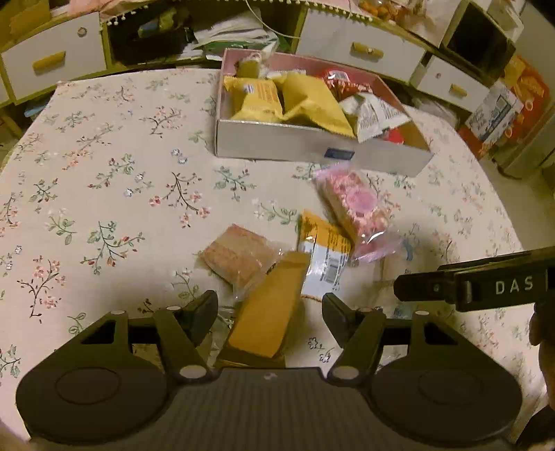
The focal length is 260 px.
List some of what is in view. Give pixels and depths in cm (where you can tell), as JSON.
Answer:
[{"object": "counter", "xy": [103, 180], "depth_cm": 20.6}, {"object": "drawers", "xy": [52, 59]}]

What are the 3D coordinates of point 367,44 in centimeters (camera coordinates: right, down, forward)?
(31.1, -61.4, 61.1)

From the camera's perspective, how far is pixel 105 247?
0.585 ft

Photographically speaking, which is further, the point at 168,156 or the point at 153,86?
the point at 153,86

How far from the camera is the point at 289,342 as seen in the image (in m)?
0.174

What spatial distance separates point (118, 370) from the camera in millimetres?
54

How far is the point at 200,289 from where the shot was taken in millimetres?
184

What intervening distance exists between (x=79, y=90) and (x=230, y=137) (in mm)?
300

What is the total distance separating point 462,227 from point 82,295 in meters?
0.422

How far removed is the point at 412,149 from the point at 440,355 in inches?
10.24

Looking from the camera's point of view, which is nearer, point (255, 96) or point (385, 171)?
point (255, 96)

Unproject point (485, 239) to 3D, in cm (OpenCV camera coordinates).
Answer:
(30.9, 0.3, 27.5)

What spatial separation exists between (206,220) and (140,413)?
0.583 feet

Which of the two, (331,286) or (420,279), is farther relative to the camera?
(331,286)

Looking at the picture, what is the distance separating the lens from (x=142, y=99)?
0.904 ft

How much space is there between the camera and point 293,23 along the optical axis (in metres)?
0.555

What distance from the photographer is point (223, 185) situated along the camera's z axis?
231 mm

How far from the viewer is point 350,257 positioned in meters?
0.212
